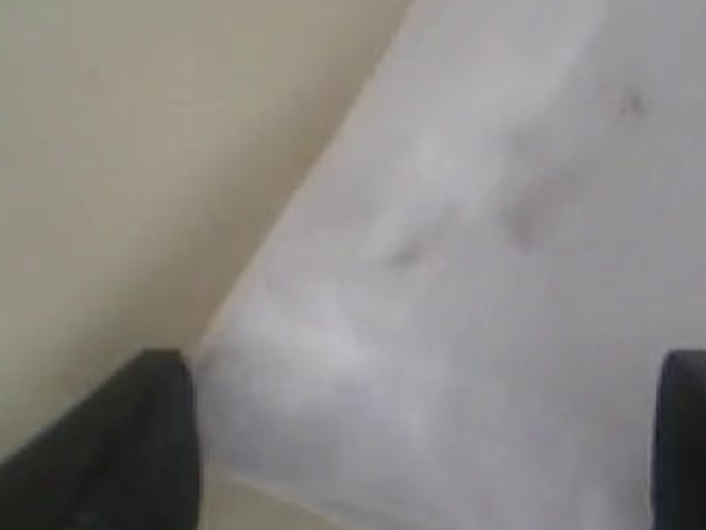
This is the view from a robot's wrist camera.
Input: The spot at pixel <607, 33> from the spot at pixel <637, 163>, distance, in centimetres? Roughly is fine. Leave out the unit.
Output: 2
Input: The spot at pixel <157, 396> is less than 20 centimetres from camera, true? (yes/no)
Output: Yes.
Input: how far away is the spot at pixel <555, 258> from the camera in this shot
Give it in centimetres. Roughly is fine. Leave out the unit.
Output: 14
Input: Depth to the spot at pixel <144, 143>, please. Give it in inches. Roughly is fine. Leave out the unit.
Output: 5
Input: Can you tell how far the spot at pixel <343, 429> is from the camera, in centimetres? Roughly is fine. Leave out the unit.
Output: 14
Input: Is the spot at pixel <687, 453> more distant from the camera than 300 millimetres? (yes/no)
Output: No.
